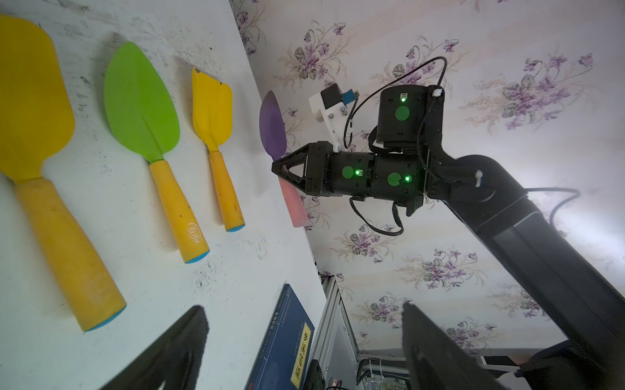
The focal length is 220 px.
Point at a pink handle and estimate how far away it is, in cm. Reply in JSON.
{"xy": [289, 198], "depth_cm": 34.8}
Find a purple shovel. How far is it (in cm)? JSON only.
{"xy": [270, 123], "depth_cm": 37.5}
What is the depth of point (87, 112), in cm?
19.0
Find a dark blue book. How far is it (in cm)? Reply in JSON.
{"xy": [278, 370], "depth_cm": 33.9}
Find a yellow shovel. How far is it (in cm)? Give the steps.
Position in the image: (211, 92)
Endpoints: (209, 76), (223, 221)
Size in the image = √((223 - 209)² + (221 - 76)²) = 146 px
True size ≈ 18.8 cm
Distance from the camera = focal length · true size / size in the image = 220 · 18.8 / 146 = 28.3 cm
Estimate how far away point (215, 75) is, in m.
0.345
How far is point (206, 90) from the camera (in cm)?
29.5
